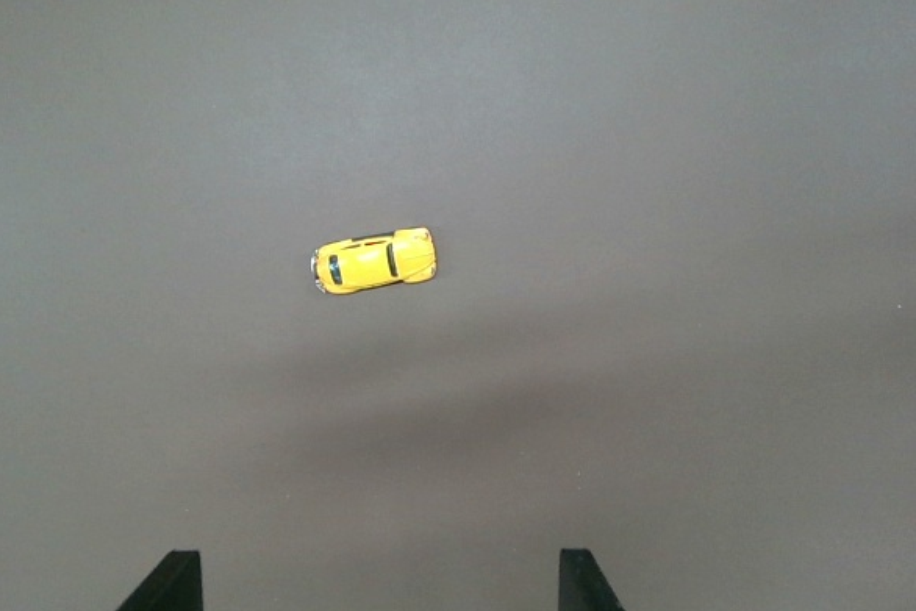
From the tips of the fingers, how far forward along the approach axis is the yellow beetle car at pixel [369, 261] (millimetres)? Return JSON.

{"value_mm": 365}

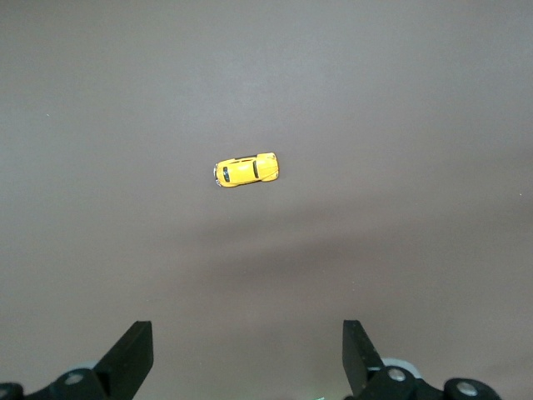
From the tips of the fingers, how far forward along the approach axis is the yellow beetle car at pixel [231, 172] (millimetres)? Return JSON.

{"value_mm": 380}

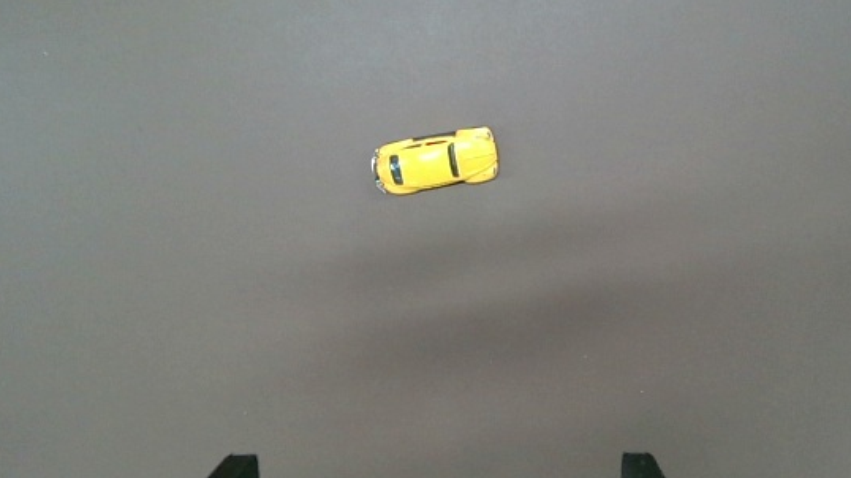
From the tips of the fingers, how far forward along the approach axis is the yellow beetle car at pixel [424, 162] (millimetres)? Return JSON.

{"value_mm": 364}

